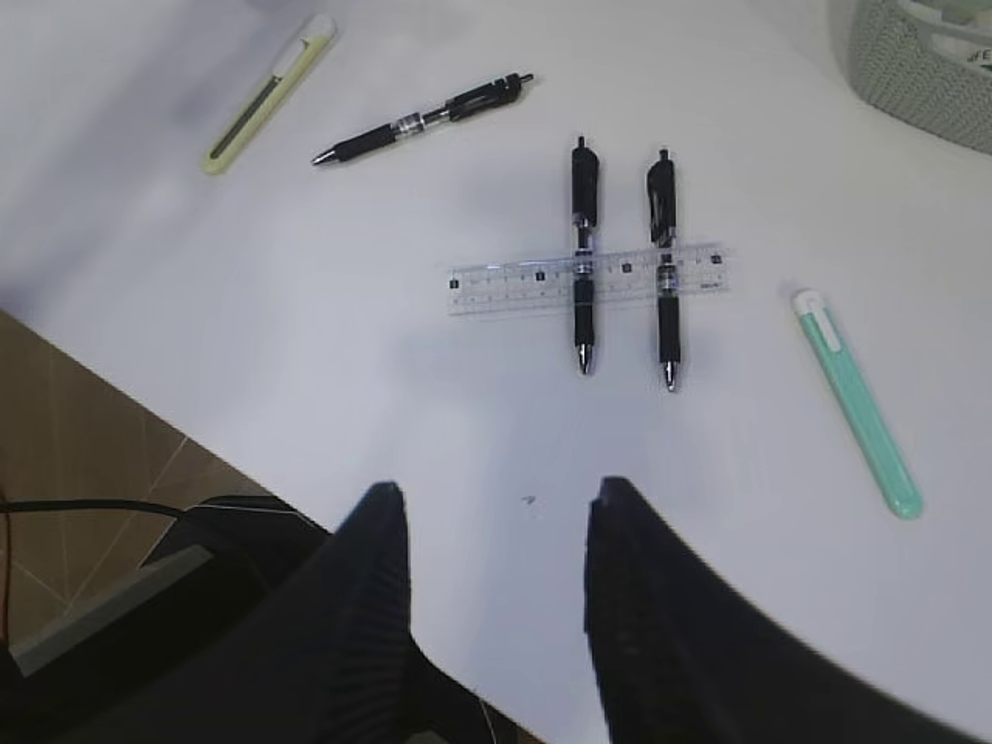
how far do I still have to push forward to be even with the teal knife at (856, 400)
251 millimeters.
Compare the yellow-green knife at (265, 93) and the ruler: which is nearer the fingertips?
The ruler.
Is the teal knife at (856, 400) sitting left or right of the fingertips?
Right.
